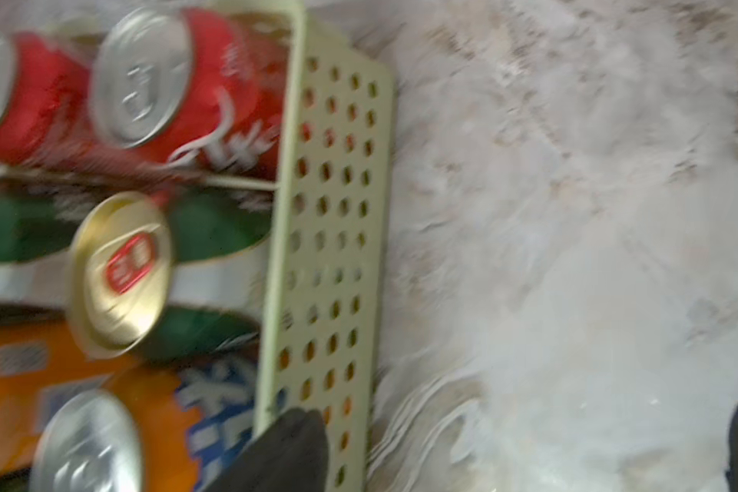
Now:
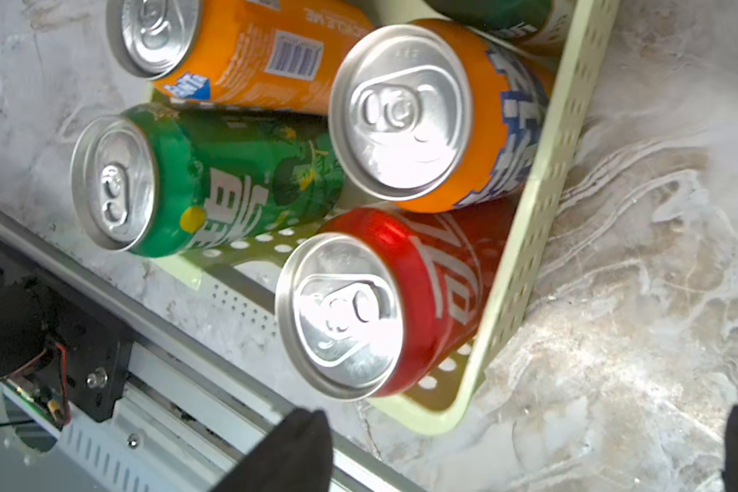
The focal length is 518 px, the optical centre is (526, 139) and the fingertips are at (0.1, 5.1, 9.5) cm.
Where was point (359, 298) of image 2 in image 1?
out of view
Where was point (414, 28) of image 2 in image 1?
[97, 393]
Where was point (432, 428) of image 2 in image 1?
out of view
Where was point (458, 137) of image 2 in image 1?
out of view
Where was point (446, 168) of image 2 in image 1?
out of view
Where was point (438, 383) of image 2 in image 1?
out of view
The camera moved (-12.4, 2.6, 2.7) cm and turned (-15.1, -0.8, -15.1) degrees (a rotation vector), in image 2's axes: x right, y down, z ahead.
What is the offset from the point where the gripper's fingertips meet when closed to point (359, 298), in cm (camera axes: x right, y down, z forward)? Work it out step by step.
Same point in image 1: out of view, so can't triangulate
Estimated depth ≈ 17.6 cm
Right of the camera ≈ -5.7 cm
Down from the camera ≈ 5.0 cm
Offset = (right, down, depth) - fingertips = (-5.7, 5.0, 17.6) - (0.1, 5.1, 9.5) = (-5.8, -0.1, 8.1) cm
Is that point where the fingertips would close? no
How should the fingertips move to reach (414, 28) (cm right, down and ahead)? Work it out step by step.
Same point in image 1: (97, 393)
Lens distortion: small
Corrected for the turn = (97, 393) rotated by (15.1, 0.8, 15.1) degrees = (104, 132)
Parallax in x = 104 - 414 = -310 px
Pixels from centre = 104 - 526 = -422 px
Depth = (focal length × move right - pixels from centre × move ahead) / parallax = (518 × (-12.4) - (-422) × 2.7) / (-310) = (-6423.2 - (-1139.4)) / (-310) = -5283.8 / (-310) = 17.0 cm
Right of the camera ≈ -3.7 cm
Down from the camera ≈ -3.4 cm
Offset = (right, down, depth) - fingertips = (-3.7, -3.4, 17.0) - (0.1, 5.1, 9.5) = (-3.8, -8.5, 7.5) cm
Is that point where the fingertips would close? no
